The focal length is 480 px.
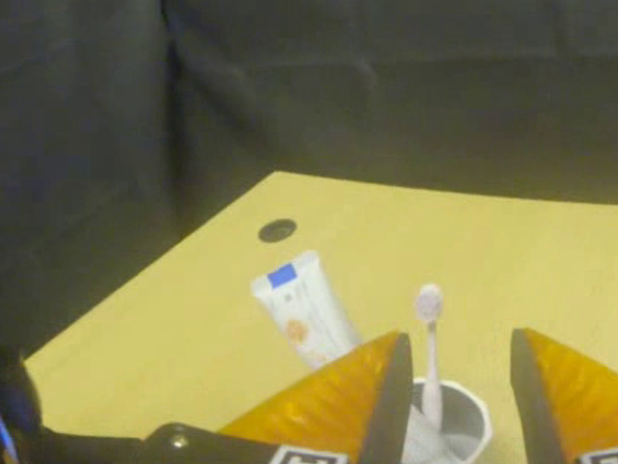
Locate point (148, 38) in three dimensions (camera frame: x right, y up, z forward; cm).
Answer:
(-37.6, 43.1, 90.9)

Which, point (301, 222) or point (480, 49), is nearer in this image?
point (480, 49)

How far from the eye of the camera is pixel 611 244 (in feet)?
1.34

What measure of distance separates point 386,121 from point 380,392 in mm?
632

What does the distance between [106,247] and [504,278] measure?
83.7 cm

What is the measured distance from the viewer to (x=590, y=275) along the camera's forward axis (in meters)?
0.39

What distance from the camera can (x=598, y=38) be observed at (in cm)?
39.7

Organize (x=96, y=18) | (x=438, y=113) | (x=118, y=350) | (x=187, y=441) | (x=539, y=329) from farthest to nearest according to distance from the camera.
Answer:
1. (x=96, y=18)
2. (x=438, y=113)
3. (x=118, y=350)
4. (x=539, y=329)
5. (x=187, y=441)

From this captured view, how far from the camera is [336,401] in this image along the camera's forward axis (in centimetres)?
12.1

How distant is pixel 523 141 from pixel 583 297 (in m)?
0.28

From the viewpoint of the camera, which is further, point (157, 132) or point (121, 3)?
point (157, 132)

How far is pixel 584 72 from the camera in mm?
433

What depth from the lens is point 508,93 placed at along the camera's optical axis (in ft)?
1.73

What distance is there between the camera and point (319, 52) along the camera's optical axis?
704mm

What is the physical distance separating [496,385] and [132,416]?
33.8cm

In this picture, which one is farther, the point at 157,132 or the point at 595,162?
the point at 157,132

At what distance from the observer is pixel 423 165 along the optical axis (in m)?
0.70

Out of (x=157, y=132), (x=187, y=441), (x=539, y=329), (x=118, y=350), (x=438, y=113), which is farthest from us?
(x=157, y=132)

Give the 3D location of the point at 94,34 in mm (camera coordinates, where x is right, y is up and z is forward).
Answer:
(-475, 404, 827)

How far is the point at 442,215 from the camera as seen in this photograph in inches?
21.97

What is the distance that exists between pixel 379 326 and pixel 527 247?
0.598 feet

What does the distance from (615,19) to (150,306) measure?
0.66 metres

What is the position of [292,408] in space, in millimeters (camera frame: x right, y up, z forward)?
(-8, -53, 119)
